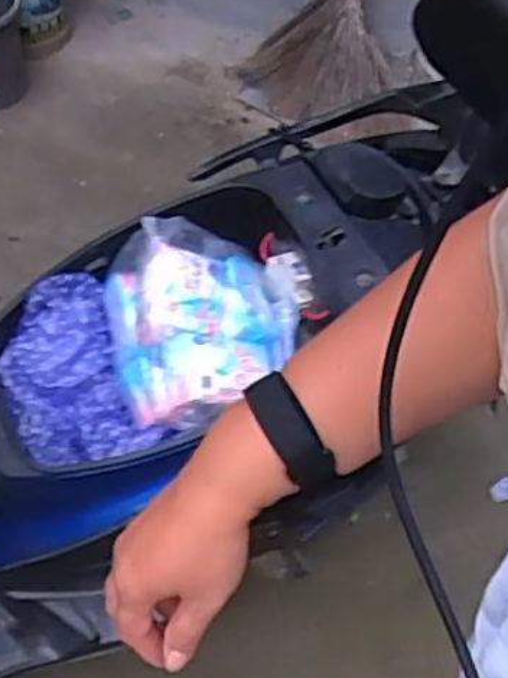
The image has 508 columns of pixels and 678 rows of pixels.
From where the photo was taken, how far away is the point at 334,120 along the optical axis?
46.00 inches

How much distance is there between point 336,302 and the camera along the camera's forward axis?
42.22 inches

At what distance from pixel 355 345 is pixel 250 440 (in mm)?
78

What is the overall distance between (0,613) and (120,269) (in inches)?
19.11

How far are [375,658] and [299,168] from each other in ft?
2.702

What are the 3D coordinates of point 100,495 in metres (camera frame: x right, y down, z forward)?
(-0.180, 0.182, 0.995)

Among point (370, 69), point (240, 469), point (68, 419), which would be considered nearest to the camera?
point (240, 469)

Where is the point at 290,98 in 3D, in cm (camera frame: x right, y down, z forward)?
(10.6, -71.2, 254.4)

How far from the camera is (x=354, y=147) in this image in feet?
3.684

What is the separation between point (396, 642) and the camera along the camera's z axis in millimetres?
1455

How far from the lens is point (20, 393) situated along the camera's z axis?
1044 millimetres

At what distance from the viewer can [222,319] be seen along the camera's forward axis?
1.030 m

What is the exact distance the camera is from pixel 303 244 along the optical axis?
109.1cm

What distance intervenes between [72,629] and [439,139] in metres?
0.803

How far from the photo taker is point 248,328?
1.038 metres

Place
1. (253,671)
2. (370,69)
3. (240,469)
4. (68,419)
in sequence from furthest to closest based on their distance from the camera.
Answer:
(370,69)
(253,671)
(68,419)
(240,469)

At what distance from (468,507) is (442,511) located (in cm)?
4.6

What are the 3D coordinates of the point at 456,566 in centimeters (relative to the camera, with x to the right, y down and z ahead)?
(36.2, 40.8, 158.5)

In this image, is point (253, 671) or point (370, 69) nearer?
point (253, 671)

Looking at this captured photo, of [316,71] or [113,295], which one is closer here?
[113,295]

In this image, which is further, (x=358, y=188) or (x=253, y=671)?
(x=253, y=671)

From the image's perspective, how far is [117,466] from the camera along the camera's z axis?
95.8 centimetres

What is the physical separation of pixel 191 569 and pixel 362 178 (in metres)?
0.710
